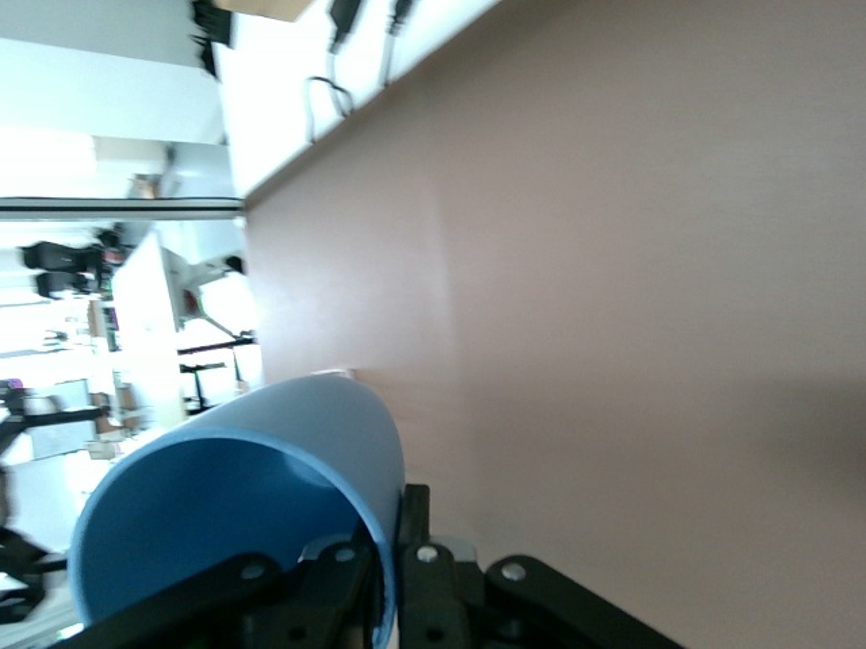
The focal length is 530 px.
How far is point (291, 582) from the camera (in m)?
0.115
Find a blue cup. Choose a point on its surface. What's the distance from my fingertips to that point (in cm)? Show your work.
Where the fingertips would meet: pixel (401, 517), depth ≈ 16.4 cm
Blue cup: pixel (275, 472), depth ≈ 20.7 cm
Ahead = object depth - fingertip depth = 20.7 - 16.4 = 4.3 cm
Right of the fingertips ≈ -5.3 cm
Down from the fingertips ≈ -0.2 cm
Total distance = √(ahead² + right² + down²) = √(4.3² + (-5.3)² + (-0.2)²) = 6.8 cm
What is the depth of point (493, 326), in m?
0.636
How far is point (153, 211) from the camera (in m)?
1.174
